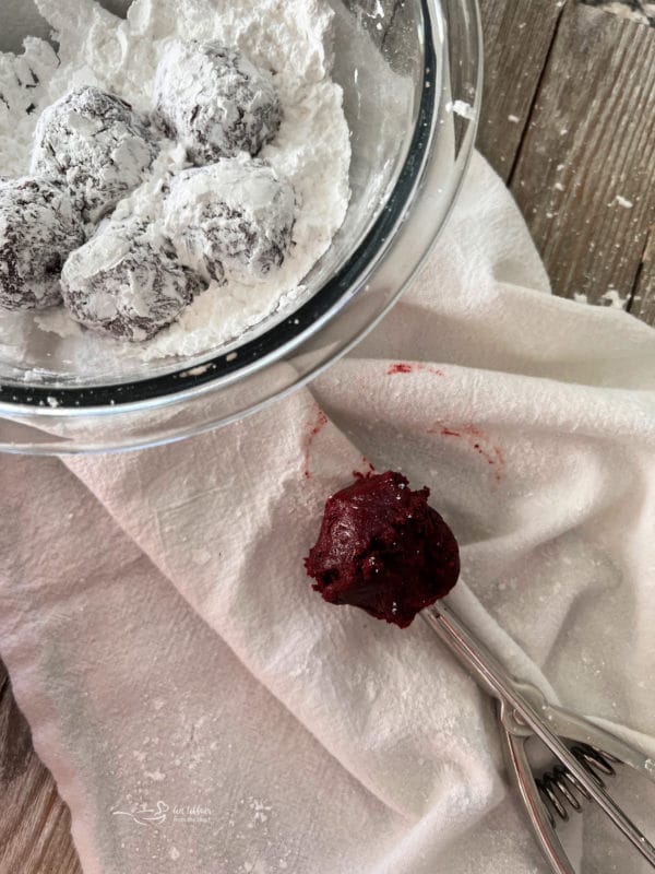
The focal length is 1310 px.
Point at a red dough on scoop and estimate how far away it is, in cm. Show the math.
Pixel: (383, 550)
Opposite edges: (325, 509), (447, 593)
Apparent size = √((447 − 325)² + (593 − 509)²) = 148 px
Physical size ≈ 4.1 cm
Depth = focal length × physical size / apparent size = 1310 × 4.1 / 148 = 36.3 cm
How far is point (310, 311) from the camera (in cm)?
33.4
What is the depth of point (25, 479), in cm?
38.9
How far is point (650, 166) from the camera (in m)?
0.410
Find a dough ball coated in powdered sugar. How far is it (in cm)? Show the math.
Pixel: (127, 282)
Opposite edges: (62, 278), (203, 286)
Apparent size = √((203 − 62)² + (286 − 278)²) = 141 px
Physical size ≈ 3.6 cm
Depth = focal length × physical size / apparent size = 1310 × 3.6 / 141 = 33.4 cm
